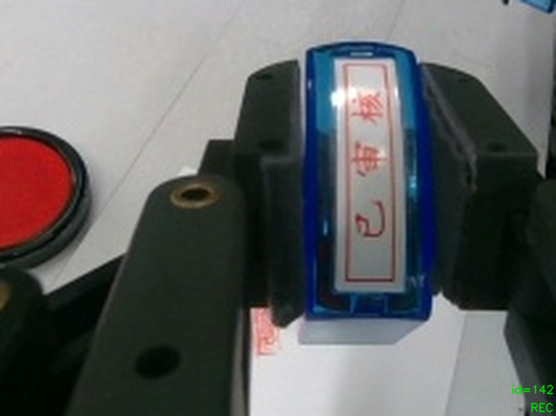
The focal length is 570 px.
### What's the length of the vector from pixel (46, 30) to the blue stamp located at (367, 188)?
28.3 centimetres

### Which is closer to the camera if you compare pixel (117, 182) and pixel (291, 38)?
pixel (117, 182)

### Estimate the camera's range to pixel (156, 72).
30.9 centimetres

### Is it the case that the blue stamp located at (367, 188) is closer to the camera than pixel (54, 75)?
yes

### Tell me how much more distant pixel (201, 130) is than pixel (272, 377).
6.0 centimetres

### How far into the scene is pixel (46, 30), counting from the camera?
31.6 centimetres

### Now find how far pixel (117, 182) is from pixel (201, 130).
5.0 centimetres

